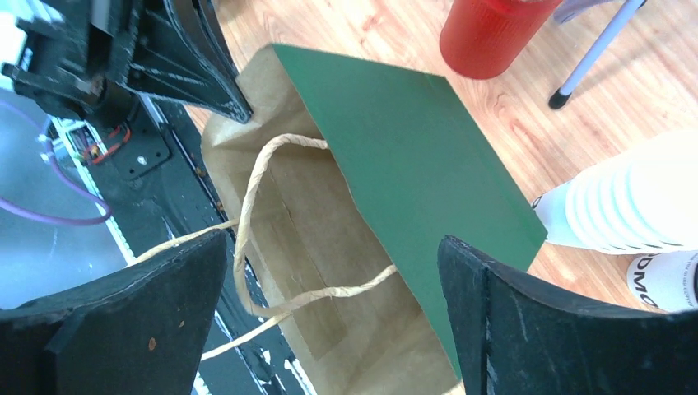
- Which of pixel x=560, y=155 or pixel x=227, y=180 is the shorter distance from the camera?
- pixel x=227, y=180
- Measure pixel x=615, y=370 to pixel x=82, y=25, straight line. Report lengths in cm.
- about 22.8 cm
- How far away does pixel x=615, y=370 sit from the point where this was shot, in cm?
- about 5.4 cm
- Roughly how far is pixel x=645, y=226 from pixel x=227, y=180 in the actual scene, in cm?
- about 31.9 cm
- I want to know how far pixel x=155, y=358 is from the camera. Report lengths in cm.
- about 9.4 cm
